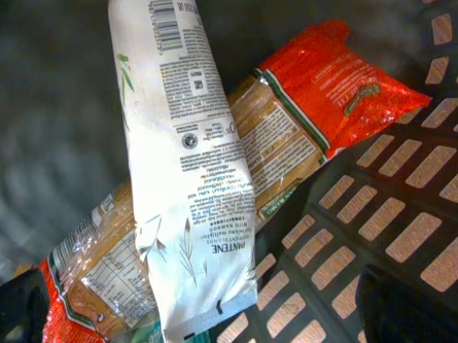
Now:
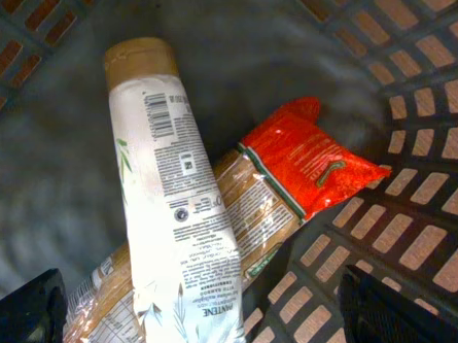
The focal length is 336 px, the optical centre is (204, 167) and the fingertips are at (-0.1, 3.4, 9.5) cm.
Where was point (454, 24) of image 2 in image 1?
out of view
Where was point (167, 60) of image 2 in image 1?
out of view
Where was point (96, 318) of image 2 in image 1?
[95, 257]
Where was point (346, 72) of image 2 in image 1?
out of view
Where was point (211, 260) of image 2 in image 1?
[222, 194]
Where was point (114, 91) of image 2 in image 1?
out of view
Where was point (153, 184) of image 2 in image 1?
[158, 104]
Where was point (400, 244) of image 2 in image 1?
[440, 178]
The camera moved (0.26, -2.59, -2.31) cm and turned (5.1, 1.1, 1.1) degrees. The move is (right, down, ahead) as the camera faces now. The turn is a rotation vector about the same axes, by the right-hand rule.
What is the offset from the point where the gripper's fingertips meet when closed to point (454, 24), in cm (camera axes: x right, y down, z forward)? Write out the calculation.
Match in image 1: out of view, so can't triangulate
Depth ≈ 17.2 cm
Right of the camera ≈ 13.0 cm
Down from the camera ≈ -7.5 cm
From the fingertips = (right, down, depth) - fingertips = (13.0, -7.5, 17.2) - (-0.1, 3.4, 9.5) = (13.1, -10.9, 7.7) cm
Is that point where the fingertips would close? no
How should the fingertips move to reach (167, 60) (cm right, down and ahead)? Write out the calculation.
Match in image 1: out of view, so can't triangulate
Depth ≈ 21.0 cm
Right of the camera = (x - centre x) · depth / focal length = (167 - 204) · 21.0 / 336 = -2.3 cm
Down from the camera = (y - centre y) · depth / focal length = (60 - 167) · 21.0 / 336 = -6.7 cm
From the fingertips = (right, down, depth) - fingertips = (-2.3, -6.7, 21.0) - (-0.1, 3.4, 9.5) = (-2.2, -10.1, 11.5) cm
Is that point where the fingertips would close? no
